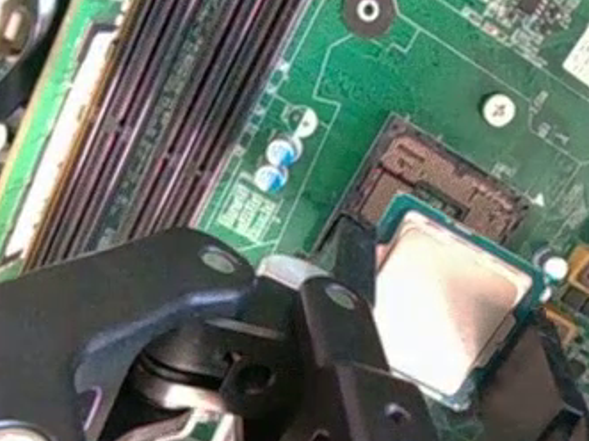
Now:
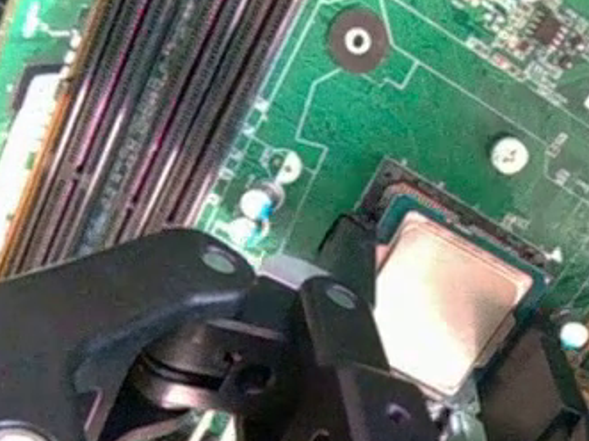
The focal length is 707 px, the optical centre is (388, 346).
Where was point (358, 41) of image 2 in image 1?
[368, 10]
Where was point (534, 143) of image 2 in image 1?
[520, 99]
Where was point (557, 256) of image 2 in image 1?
[540, 201]
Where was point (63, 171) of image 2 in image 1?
[106, 125]
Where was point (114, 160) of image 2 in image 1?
[151, 117]
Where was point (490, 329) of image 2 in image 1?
moved
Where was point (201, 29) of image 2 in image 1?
out of view
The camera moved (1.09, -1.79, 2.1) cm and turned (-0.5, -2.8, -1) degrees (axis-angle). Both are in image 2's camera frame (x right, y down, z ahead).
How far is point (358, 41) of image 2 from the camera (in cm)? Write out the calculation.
Same point in image 1: (368, 10)
Lens distortion: small
Corrected for the turn = (368, 10) rotated by (0.5, 2.8, 1) degrees = (408, 2)
Disparity in x = 408 − 358 = 50 px
Pixels from centre = 408 − 388 = 20 px
Depth = (focal length × move right − pixels from centre × move ahead) / disparity = (707 × 1.09 − 20 × 2.1) / 50 = (770.63 − 42) / 50 = 728.63 / 50 = 14.6 cm
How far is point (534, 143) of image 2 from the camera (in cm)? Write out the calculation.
Same point in image 1: (520, 99)
Lens distortion: small
Corrected for the turn = (520, 99) rotated by (0.5, 2.8, 1) degrees = (561, 92)
Disparity in y = 92 − 143 = -51 px
Pixels from centre = 92 − 346 = -254 px
Depth = (focal length × move down − pixels from centre × move ahead) / disparity = (707 × (-1.79) − (-254) × 2.1) / (-51) = (-1265.53 − (-533.4)) / (-51) = -732.13 / (-51) = 14.4 cm
